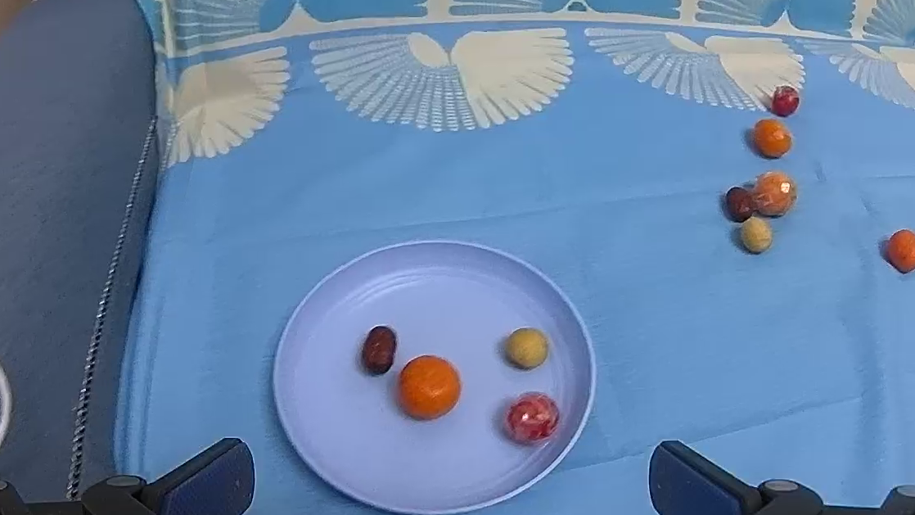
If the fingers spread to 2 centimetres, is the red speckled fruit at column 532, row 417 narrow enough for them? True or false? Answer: False
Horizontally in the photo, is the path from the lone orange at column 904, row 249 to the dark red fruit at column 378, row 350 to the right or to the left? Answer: left
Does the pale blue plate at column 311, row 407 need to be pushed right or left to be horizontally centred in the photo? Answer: right
